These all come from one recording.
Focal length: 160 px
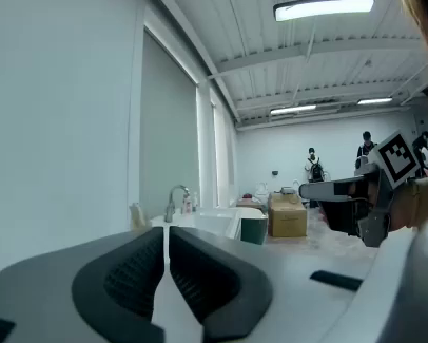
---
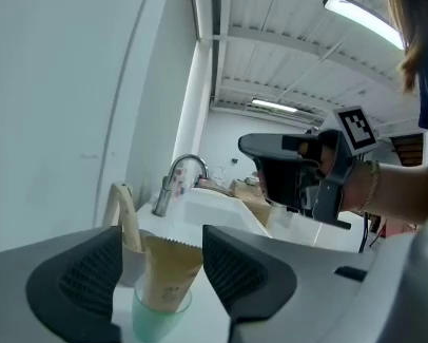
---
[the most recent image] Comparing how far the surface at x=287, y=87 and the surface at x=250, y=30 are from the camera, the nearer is the surface at x=250, y=30.
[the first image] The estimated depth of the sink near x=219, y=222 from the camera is 1.33 m.
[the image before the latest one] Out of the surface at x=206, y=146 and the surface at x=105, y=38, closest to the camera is the surface at x=105, y=38.
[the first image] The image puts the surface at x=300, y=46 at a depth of 2.12 m.
